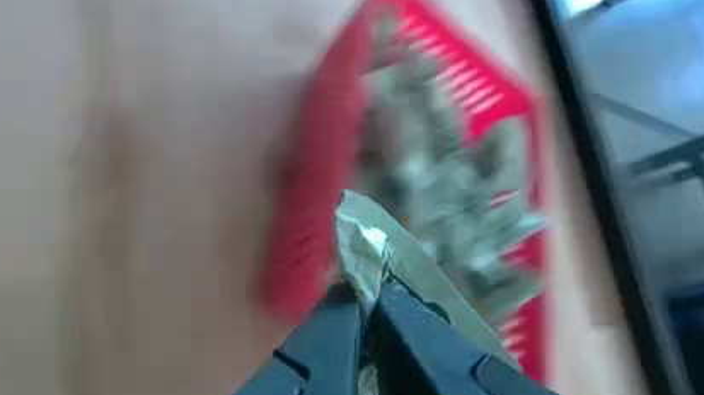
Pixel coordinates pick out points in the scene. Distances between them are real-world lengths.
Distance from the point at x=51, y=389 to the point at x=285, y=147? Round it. roughly 5 inches
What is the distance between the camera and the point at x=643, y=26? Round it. roughly 135 inches
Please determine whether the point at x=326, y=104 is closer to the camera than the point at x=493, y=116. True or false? true
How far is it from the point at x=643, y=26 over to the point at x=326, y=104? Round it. roughly 149 inches
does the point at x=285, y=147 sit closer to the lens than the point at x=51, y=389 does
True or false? false
